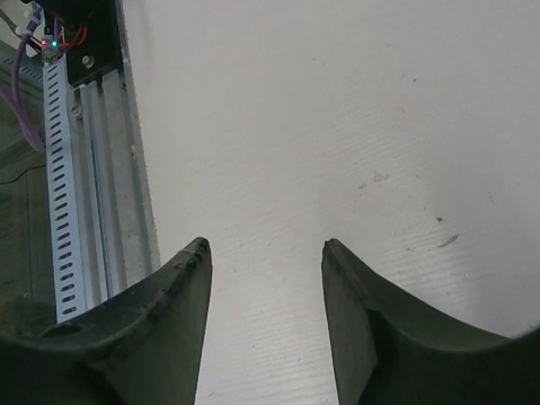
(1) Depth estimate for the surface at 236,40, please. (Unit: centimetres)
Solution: Depth: 41.4 cm.
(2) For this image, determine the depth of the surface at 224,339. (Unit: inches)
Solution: The depth is 13.7 in.
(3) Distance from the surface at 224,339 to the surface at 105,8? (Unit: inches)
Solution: ~15.2 in
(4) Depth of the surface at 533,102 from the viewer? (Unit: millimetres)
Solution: Its depth is about 299 mm.
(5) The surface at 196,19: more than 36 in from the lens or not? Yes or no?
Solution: No
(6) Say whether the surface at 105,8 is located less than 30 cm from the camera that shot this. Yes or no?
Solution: No
